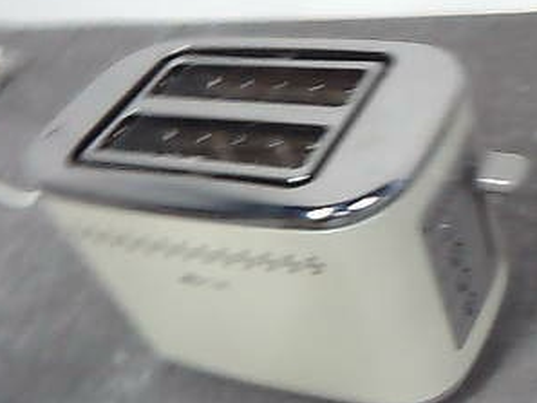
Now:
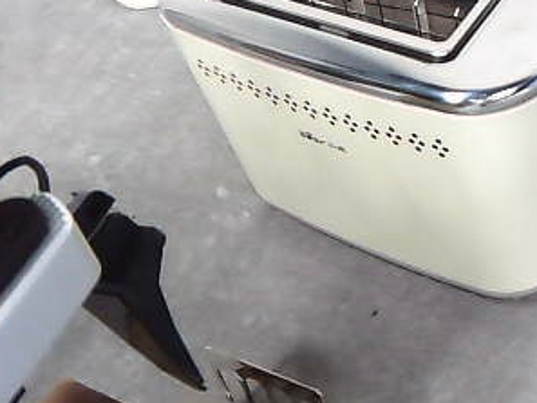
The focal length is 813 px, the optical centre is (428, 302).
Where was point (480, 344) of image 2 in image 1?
out of view
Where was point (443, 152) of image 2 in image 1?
[318, 269]
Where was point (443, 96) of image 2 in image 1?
[308, 215]
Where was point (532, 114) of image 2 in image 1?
[395, 219]
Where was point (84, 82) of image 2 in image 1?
out of view
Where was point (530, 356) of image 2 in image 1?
out of view
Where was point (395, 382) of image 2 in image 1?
out of view
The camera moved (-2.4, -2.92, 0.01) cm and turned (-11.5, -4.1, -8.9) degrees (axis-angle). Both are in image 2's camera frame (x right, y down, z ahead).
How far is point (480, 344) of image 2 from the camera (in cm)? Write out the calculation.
Match in image 1: out of view, so can't triangulate
Depth by eye: about 49.9 cm
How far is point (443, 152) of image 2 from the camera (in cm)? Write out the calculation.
Match in image 1: (318, 269)
Lens distortion: small
Corrected for the turn = (318, 269) rotated by (11.5, 4.1, 8.9) degrees = (394, 91)
Shift in y = 91 - 152 = -61 px
Pixels from centre = 91 - 302 = -211 px
Depth = (focal length * move down - pixels from centre * move ahead) / shift = (813 * (-2.92) - (-211) * 0.01) / (-61) = (-2373.96 - (-2.11)) / (-61) = -2371.85 / (-61) = 38.9 cm
